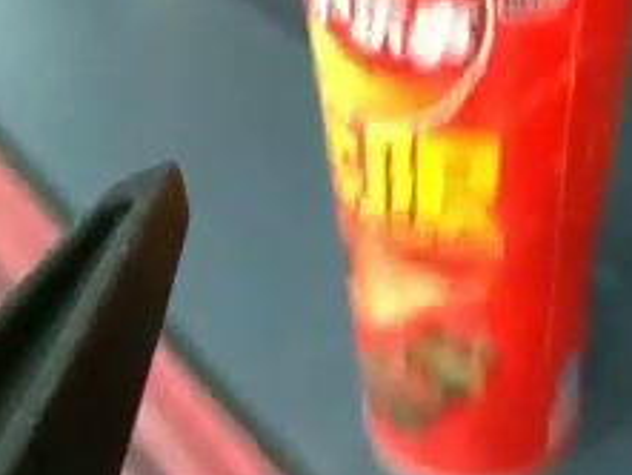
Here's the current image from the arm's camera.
In the real scene, pixel (35,173) and pixel (313,341) are separated by 14.2 cm, point to point.
Pixel (313,341) appears at a camera distance of 30.3 cm.
The Euclidean distance from pixel (281,467) to pixel (90,439) measures 19.4 cm.
For pixel (484,187) versus pixel (378,270), closer to the camera is pixel (484,187).
Measured from the camera, pixel (501,193) is 18.0 cm away.
Straight-line distance, pixel (378,270) to pixel (501,193): 4.3 cm.
The distance between the lens and pixel (281,467) is 28.3 cm.
Seen from the camera, pixel (35,173) lies at a depth of 38.0 cm.
